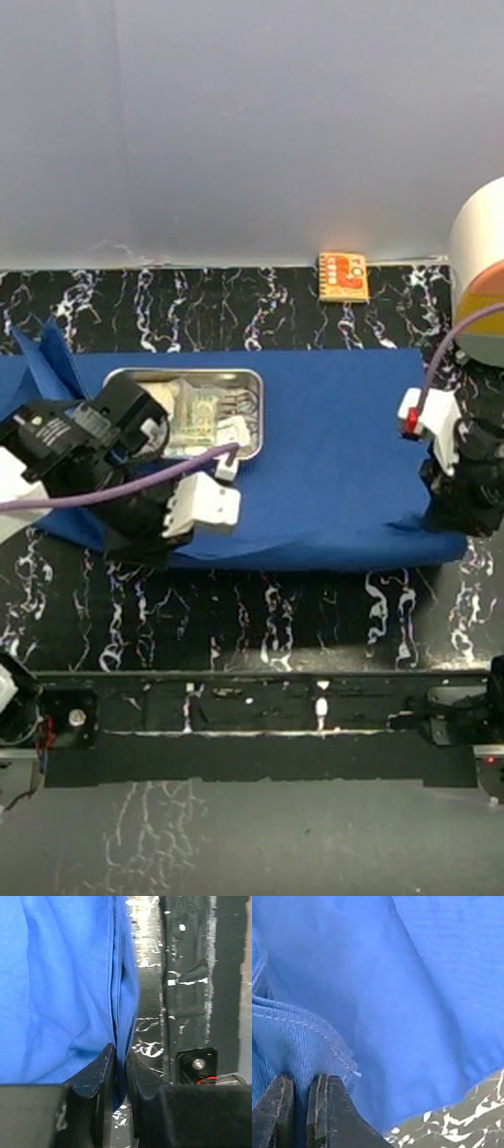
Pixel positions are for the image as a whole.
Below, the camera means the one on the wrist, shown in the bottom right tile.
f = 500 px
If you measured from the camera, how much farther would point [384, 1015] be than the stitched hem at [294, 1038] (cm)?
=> Approximately 18.9 cm.
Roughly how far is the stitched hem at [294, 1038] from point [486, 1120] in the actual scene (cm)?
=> Roughly 25.0 cm in a straight line.
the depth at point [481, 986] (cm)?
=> Roughly 33.4 cm.
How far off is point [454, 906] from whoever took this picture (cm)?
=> 32.6 cm, roughly.
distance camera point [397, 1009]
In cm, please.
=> Estimated at 32.6 cm.
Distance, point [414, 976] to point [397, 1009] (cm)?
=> Approximately 2.4 cm.
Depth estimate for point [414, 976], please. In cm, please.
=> Maybe 32.5 cm.
